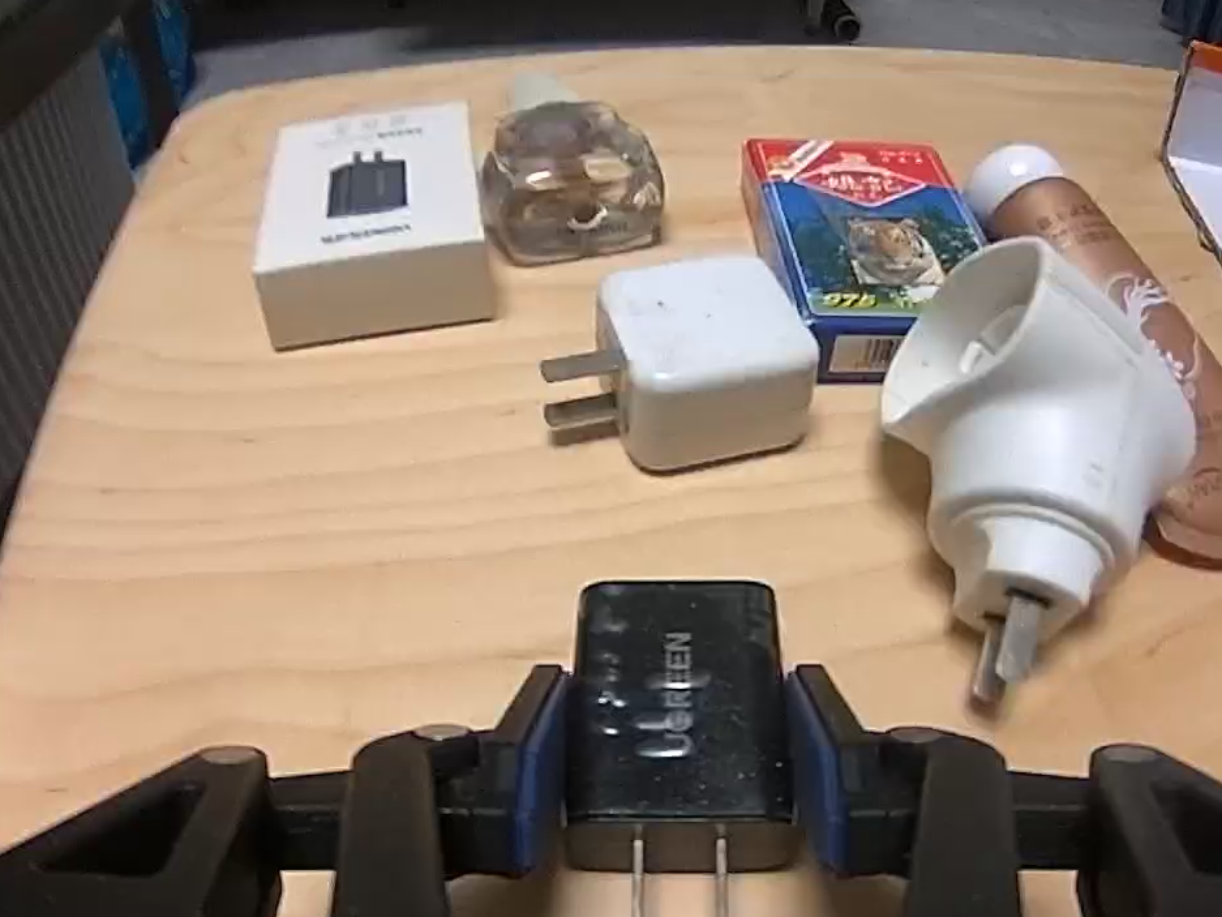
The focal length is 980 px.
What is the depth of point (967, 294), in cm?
18.9
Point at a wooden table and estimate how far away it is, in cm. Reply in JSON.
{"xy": [317, 493], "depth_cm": 20.4}
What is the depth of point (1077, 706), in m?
0.178
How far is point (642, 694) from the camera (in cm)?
14.7
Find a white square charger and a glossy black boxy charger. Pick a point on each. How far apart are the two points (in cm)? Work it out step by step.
White square charger: pixel (702, 363), depth ≈ 19.7 cm
Glossy black boxy charger: pixel (678, 706), depth ≈ 14.5 cm
Difference in the image plane ≈ 5.8 cm
Depth difference = 19.7 - 14.5 = 5.2 cm
Total distance = sqrt(difference in the image plane^2 + depth difference^2) = sqrt(5.8^2 + 5.2^2) = 7.8 cm
